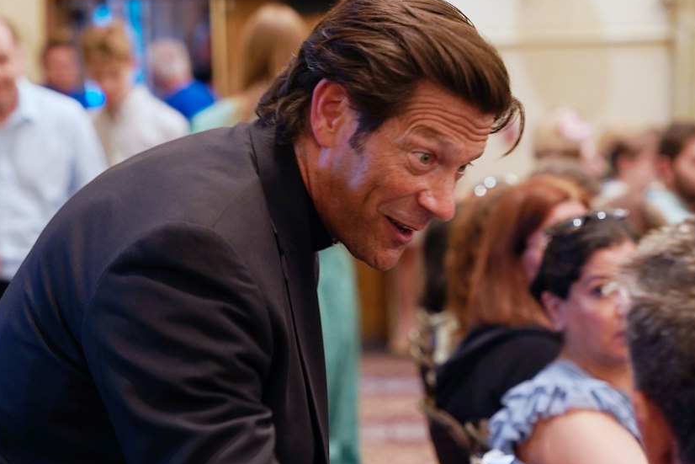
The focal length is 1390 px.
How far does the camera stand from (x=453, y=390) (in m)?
2.90

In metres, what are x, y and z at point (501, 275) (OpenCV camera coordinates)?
(0.33, 0.09, 2.93)

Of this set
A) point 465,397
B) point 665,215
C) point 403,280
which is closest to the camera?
point 465,397

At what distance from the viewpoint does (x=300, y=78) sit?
5.03ft

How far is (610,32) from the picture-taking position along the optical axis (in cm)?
940

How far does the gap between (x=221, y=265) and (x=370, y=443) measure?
198 inches

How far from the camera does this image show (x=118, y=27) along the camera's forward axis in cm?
557

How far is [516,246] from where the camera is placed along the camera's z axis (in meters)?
2.93

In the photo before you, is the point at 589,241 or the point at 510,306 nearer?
the point at 589,241

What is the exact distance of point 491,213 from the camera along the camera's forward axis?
3.00m

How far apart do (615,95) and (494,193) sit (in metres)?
6.33

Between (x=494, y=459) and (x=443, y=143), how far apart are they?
63cm

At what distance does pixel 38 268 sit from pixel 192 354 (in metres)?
0.26

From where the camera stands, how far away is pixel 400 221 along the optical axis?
1.48m

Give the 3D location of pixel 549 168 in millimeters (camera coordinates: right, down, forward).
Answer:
(523, -163, 3617)

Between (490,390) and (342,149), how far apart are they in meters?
1.39

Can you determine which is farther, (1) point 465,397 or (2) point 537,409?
(1) point 465,397

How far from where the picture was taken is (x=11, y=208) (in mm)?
4600

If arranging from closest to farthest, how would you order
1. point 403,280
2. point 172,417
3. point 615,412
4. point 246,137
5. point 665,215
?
point 172,417
point 246,137
point 615,412
point 665,215
point 403,280

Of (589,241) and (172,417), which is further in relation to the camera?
(589,241)

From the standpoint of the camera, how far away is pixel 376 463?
5855 mm

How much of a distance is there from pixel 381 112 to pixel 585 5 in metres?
8.24

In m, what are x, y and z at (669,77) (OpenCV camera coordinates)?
(2.17, -1.04, 9.47)
